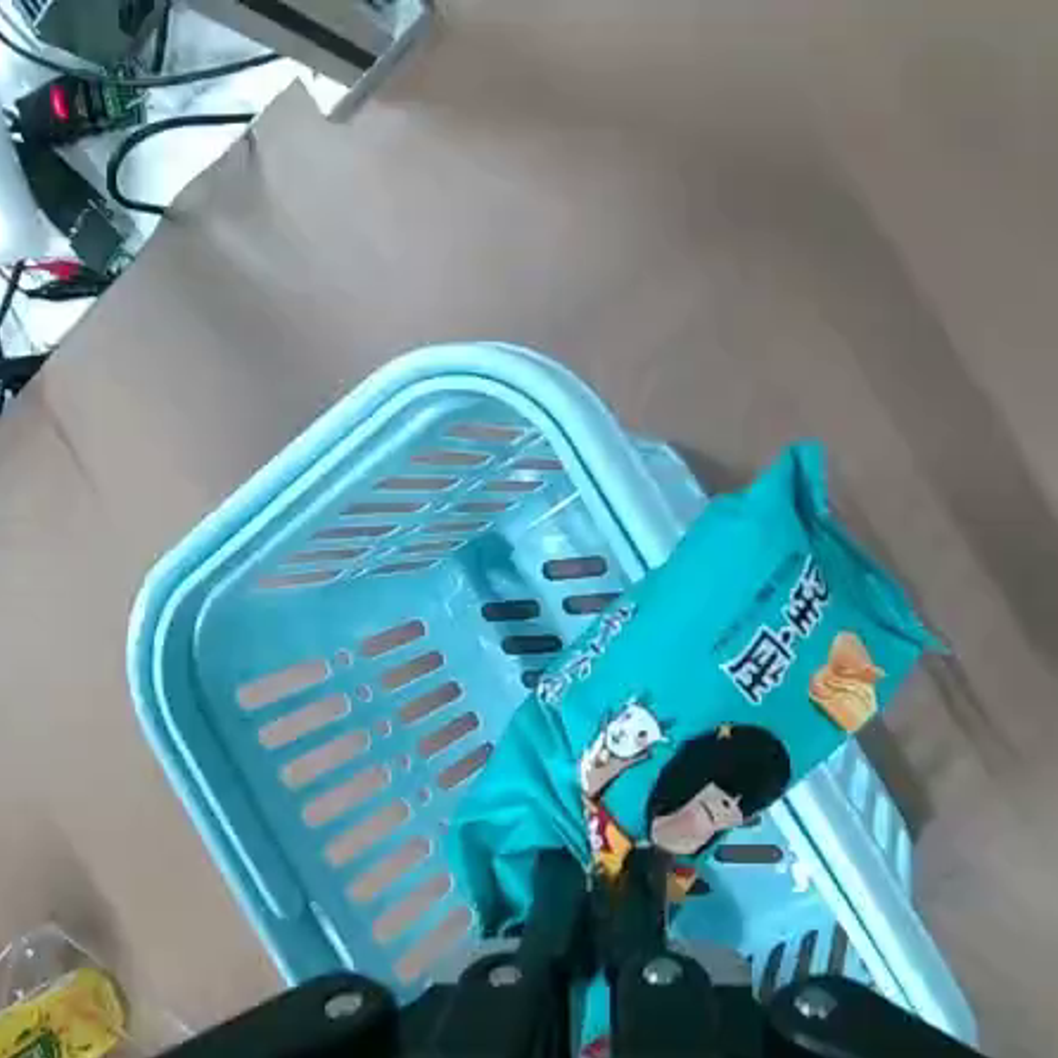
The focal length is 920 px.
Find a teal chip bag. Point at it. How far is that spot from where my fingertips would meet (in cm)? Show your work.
Where the fingertips would meet: pixel (609, 895), depth: about 15.6 cm
Teal chip bag: pixel (765, 641), depth: about 15.1 cm
Ahead = object depth - fingertip depth = 15.1 - 15.6 = -0.5 cm
Right of the fingertips: about 2.6 cm
Down from the fingertips: about -4.3 cm
Total distance = sqrt(ahead^2 + right^2 + down^2) = sqrt((-0.5)^2 + 2.6^2 + (-4.3)^2) = 5.0 cm
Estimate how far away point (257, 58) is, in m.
0.500
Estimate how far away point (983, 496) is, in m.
0.418
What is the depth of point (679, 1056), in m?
0.087
